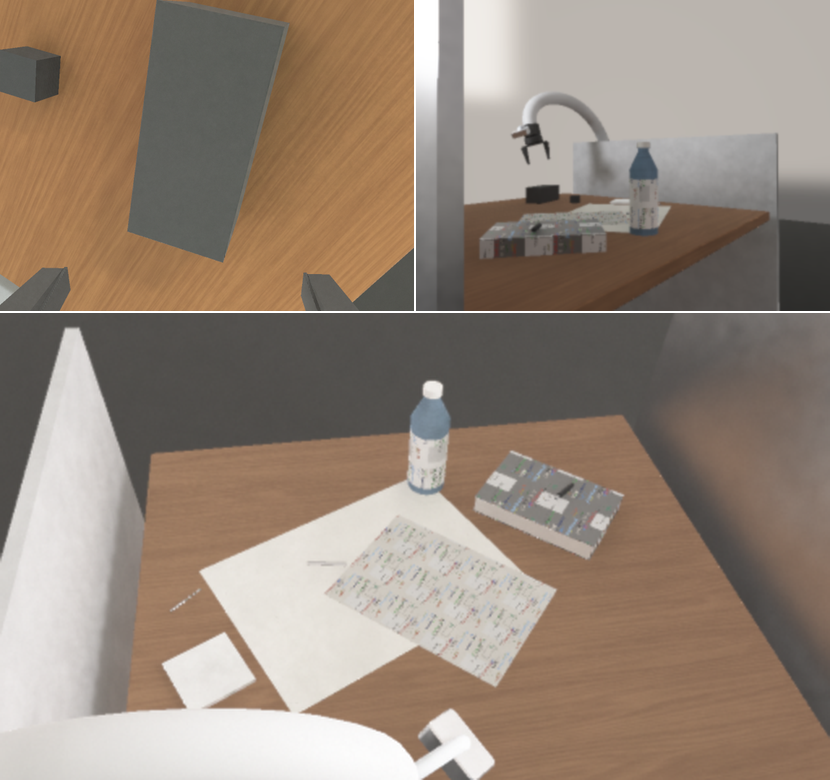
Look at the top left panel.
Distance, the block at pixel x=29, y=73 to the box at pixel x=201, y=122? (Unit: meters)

0.136 meters

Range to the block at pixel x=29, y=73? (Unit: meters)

0.258 meters

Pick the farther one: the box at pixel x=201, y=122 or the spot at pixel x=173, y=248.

the spot at pixel x=173, y=248

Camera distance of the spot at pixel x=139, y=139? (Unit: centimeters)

21.8 centimeters

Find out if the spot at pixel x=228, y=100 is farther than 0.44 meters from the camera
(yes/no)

no

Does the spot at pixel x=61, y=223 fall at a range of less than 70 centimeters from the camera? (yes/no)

yes

